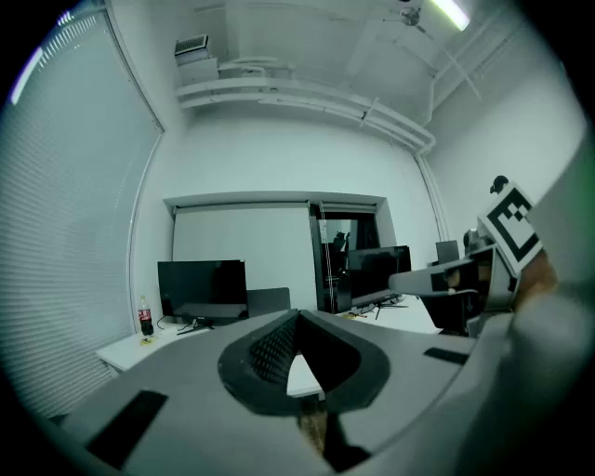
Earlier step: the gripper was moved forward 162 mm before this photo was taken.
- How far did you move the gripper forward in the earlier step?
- 162 mm
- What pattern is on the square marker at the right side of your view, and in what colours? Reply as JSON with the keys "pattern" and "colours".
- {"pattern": "blocky fiducial-style squares inside a thick border", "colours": ["black", "white"]}
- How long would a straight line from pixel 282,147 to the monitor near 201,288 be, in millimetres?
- Taking depth into account, pixel 282,147 and the monitor near 201,288 are 1413 mm apart.
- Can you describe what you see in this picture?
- A fisheye view of a white-walled office shows desks with dark-screened monitors, a bottle, window blinds on the left, pipes near the ceiling, and gripper jaws in the foreground.
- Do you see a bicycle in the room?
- No, there is no bicycle in view.
